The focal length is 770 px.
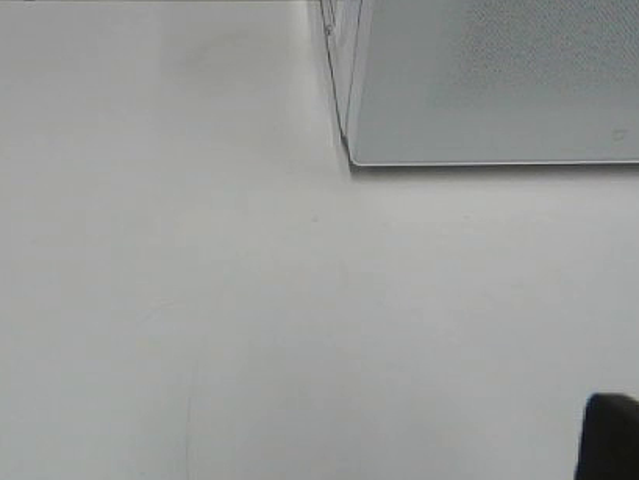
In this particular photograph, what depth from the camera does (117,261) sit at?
480mm

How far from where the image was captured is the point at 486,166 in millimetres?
564

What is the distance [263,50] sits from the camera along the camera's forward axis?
2.148ft

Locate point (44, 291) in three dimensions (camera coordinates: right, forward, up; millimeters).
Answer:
(-168, 459, -31)

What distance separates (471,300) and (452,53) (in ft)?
0.490

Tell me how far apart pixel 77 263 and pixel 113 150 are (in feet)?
0.366

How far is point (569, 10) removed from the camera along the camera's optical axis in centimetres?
46.2

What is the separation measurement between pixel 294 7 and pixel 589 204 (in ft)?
1.053

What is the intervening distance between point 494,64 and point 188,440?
0.288 m

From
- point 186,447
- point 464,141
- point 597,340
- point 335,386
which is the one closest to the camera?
point 186,447

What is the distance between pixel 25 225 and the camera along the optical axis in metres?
0.497

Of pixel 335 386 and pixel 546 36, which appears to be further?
pixel 546 36

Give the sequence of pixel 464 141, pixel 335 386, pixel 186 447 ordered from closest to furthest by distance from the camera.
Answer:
1. pixel 186 447
2. pixel 335 386
3. pixel 464 141

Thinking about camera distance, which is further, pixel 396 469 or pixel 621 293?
pixel 621 293

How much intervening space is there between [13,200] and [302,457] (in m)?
0.269

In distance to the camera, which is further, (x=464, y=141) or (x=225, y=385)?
(x=464, y=141)

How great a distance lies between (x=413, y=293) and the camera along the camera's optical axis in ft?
1.572

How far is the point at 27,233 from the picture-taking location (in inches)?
19.38

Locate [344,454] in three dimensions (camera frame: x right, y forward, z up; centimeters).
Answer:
(1.3, 39.9, -11.0)

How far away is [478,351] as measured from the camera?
0.452 meters

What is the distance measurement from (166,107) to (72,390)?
0.259 metres

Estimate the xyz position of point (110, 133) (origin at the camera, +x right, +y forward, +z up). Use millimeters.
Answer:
(-156, 567, 80)

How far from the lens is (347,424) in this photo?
412 millimetres
